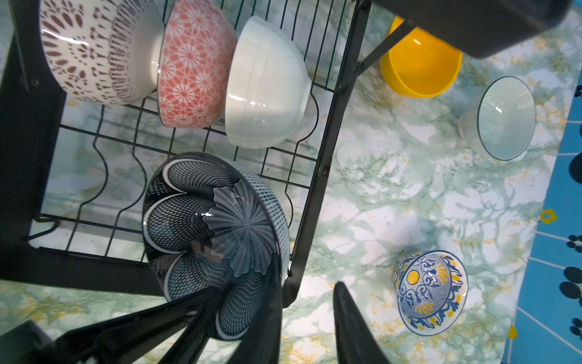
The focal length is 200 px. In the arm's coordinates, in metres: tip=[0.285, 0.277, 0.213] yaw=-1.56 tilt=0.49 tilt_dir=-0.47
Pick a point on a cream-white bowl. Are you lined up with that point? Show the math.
Cream-white bowl: pixel (269, 82)
Where the gripper would land: (269, 210)
Error right in the picture ≈ -0.010 m
Error up in the picture ≈ 0.121 m
Picture right, in the arm's axes = (cos(yaw), sin(yaw)) = (cos(-1.56), sin(-1.56)) = (0.011, -1.000)
Picture up, in the arm's axes = (-sin(yaw), cos(yaw)) = (1.000, 0.011)
Move = error right × picture right + error up × picture up = -0.010 × (0.011, -1.000) + 0.121 × (1.000, 0.011) = (0.121, 0.011) m
Target = tip + move = (0.285, 0.277) + (0.121, 0.011) = (0.406, 0.288) m
Distance to move = √(0.121² + 0.011²) = 0.121 m
Lined up (within 0.02 m)? 0.121 ≥ 0.02, so no
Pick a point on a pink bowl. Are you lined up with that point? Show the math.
Pink bowl: pixel (199, 46)
Where the gripper would land: (269, 210)
Error right in the picture ≈ -0.062 m
Error up in the picture ≈ 0.141 m
Picture right, in the arm's axes = (cos(yaw), sin(yaw)) = (cos(-1.56), sin(-1.56)) = (0.011, -1.000)
Picture up, in the arm's axes = (-sin(yaw), cos(yaw)) = (1.000, 0.011)
Move = error right × picture right + error up × picture up = -0.062 × (0.011, -1.000) + 0.141 × (1.000, 0.011) = (0.140, 0.064) m
Target = tip + move = (0.285, 0.277) + (0.140, 0.064) = (0.425, 0.341) m
Distance to move = √(0.140² + 0.064²) = 0.154 m
Lined up (within 0.02 m)? 0.154 ≥ 0.02, so no
